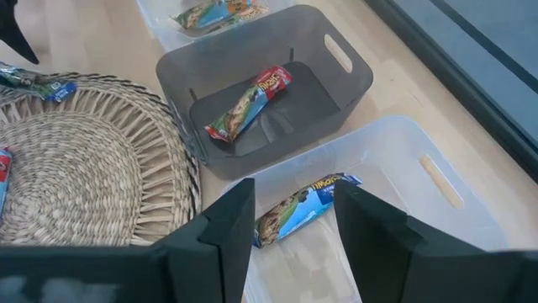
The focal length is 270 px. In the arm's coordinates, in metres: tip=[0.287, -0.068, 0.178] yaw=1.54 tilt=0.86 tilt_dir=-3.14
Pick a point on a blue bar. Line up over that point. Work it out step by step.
Blue bar: pixel (307, 206)
Going straight down, the gripper lands at: (285, 261)
Error right in the picture ≈ 0.023 m
Error up in the picture ≈ 0.049 m
Picture right, in the arm's axes = (cos(yaw), sin(yaw)) = (cos(1.54), sin(1.54)) = (0.031, 1.000)
Picture up, in the arm's axes = (-sin(yaw), cos(yaw)) = (-1.000, 0.031)
Move = error right · picture right + error up · picture up = 0.023 · (0.031, 1.000) + 0.049 · (-1.000, 0.031) = (-0.048, 0.025) m
Goal = tip + move = (0.287, -0.068) + (-0.048, 0.025) = (0.239, -0.043) m
Length of the move = √((-0.048)² + 0.025²) = 0.054 m
Lined up to begin with (within 0.02 m)? 0.054 ≥ 0.02, so no
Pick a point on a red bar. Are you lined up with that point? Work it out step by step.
Red bar: pixel (248, 100)
Going straight down, the gripper lands at: (285, 261)
Error right in the picture ≈ -0.040 m
Error up in the picture ≈ 0.178 m
Picture right, in the arm's axes = (cos(yaw), sin(yaw)) = (cos(1.54), sin(1.54)) = (0.031, 1.000)
Picture up, in the arm's axes = (-sin(yaw), cos(yaw)) = (-1.000, 0.031)
Move = error right · picture right + error up · picture up = -0.040 · (0.031, 1.000) + 0.178 · (-1.000, 0.031) = (-0.179, -0.034) m
Goal = tip + move = (0.287, -0.068) + (-0.179, -0.034) = (0.108, -0.102) m
Length of the move = √((-0.179)² + (-0.034)²) = 0.182 m
Lined up (within 0.02 m)? 0.182 ≥ 0.02, so no
